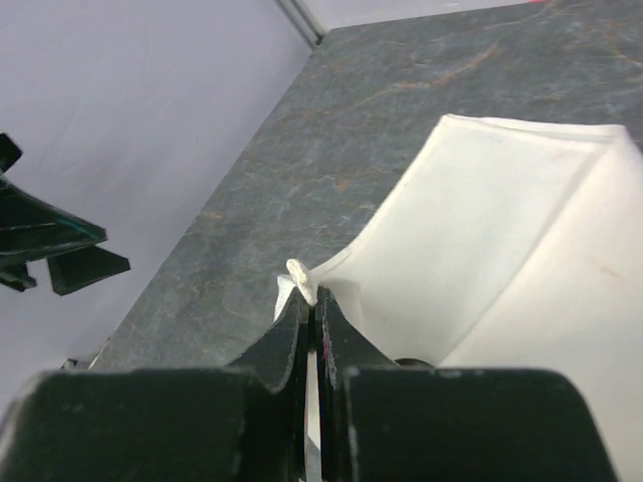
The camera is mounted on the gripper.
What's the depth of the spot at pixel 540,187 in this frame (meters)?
0.306m
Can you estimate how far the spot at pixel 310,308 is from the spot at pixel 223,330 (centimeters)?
36.3cm
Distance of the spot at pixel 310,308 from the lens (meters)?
0.121m
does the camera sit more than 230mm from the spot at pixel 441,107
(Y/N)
Y
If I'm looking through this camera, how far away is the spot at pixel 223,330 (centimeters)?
45.8cm
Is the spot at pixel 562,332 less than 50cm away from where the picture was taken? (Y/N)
Y
